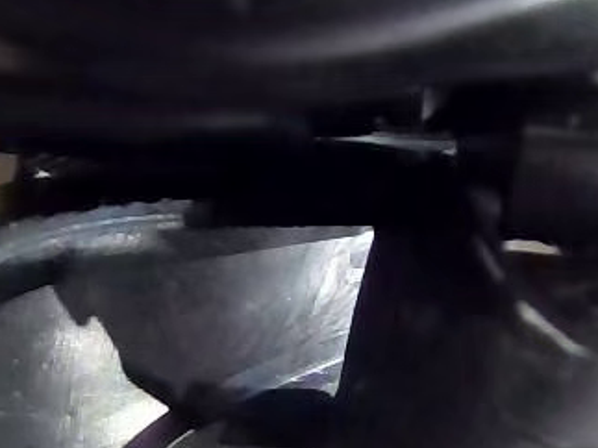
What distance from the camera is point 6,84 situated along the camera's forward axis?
54mm

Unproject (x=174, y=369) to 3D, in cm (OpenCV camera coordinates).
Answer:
(-2.2, 2.6, 9.7)

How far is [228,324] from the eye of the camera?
97 millimetres

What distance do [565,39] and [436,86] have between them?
0.43 inches

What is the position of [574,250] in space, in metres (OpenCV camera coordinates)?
(0.029, 0.003, 0.063)

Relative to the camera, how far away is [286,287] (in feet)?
0.328

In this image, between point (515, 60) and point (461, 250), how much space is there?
0.063ft

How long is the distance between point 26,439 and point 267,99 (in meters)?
0.075

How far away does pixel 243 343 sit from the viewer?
0.101 meters

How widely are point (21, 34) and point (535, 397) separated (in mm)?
60

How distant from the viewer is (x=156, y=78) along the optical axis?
0.054m

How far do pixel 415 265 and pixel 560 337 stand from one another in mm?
19

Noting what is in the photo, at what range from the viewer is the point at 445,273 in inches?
2.49

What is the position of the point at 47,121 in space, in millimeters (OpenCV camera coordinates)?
(-27, -11, 58)

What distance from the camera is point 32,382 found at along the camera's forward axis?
0.087m

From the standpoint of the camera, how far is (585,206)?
0.195ft

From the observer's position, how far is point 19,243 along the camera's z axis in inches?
2.90

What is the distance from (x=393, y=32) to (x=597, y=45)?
1.7cm
